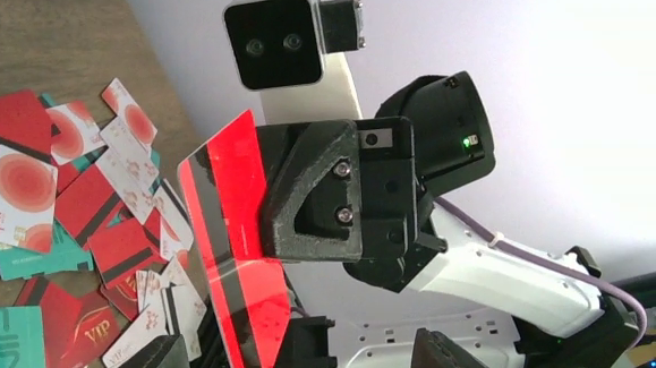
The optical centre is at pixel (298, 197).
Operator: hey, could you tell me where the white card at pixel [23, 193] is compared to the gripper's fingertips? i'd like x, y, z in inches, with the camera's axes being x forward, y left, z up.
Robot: (10.8, 9.1, 1.5)
